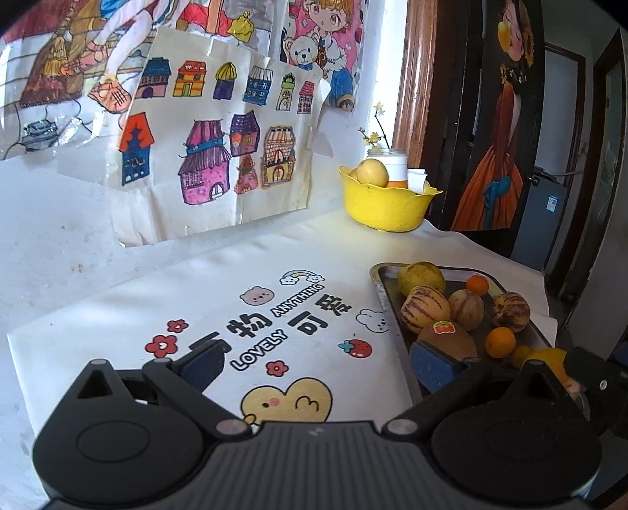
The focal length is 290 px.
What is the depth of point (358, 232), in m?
0.545
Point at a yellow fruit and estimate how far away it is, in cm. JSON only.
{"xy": [422, 273], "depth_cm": 31.7}
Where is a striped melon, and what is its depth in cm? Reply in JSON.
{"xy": [424, 307], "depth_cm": 26.7}
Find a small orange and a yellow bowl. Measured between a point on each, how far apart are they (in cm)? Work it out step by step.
Small orange: pixel (500, 342), depth ~ 24.6 cm
Yellow bowl: pixel (391, 209), depth ~ 51.0 cm
Difference in the image plane ~ 19.2 cm
Depth difference = 51.0 - 24.6 = 26.4 cm
Straight-line distance = sqrt(difference in the image plane**2 + depth difference**2) = sqrt(19.2**2 + 26.4**2) = 32.6 cm
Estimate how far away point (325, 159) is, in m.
0.561
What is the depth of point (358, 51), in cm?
48.9
